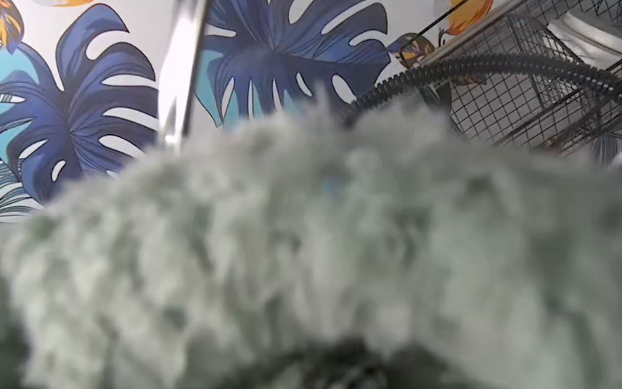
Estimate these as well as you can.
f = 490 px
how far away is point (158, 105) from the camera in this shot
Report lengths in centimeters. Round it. Around 61 centimeters.
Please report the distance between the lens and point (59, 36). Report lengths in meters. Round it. The camera is 0.58 meters from point (59, 36).
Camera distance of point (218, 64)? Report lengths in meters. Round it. Its depth is about 0.59 meters.
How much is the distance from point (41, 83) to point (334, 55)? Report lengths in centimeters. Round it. 34 centimeters
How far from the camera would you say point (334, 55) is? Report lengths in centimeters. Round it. Close to 59 centimeters.
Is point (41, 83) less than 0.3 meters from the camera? no
